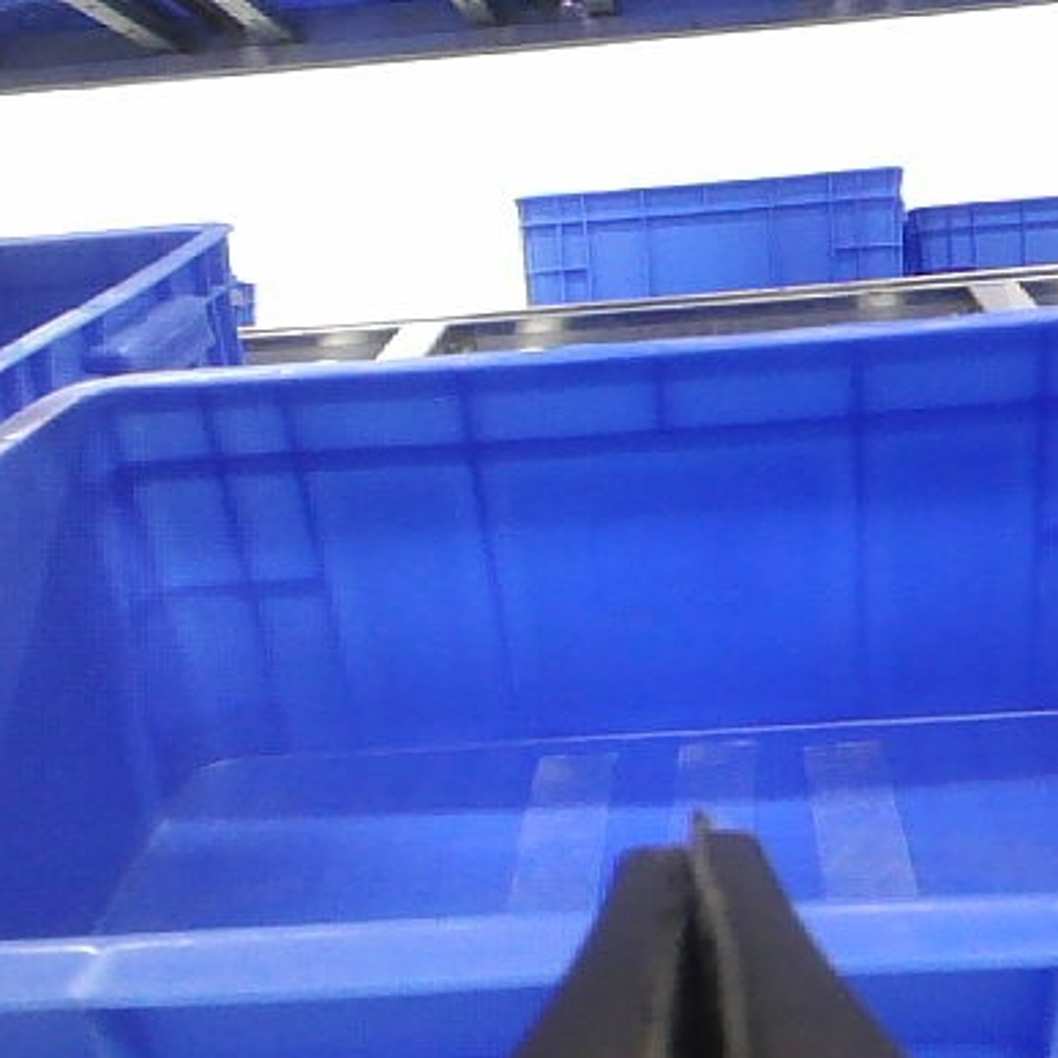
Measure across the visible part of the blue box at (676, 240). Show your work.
Real span ~ 41.6 cm
Edge pixels: (525, 253), (900, 221)
Span in pixels = sqrt((900 - 525)**2 + (253 - 221)**2) = 376 px
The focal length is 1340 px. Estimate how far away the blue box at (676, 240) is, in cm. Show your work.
Depth = focal length * real span / span in pixels = 1340 * 41.6 / 376 = 148.3 cm
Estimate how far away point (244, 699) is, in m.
0.530
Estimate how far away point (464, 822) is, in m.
0.494
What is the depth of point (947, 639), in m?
0.511
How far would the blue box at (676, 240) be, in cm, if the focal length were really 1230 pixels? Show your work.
Depth = focal length * real span / span in pixels = 1230 * 41.6 / 376 = 136.1 cm
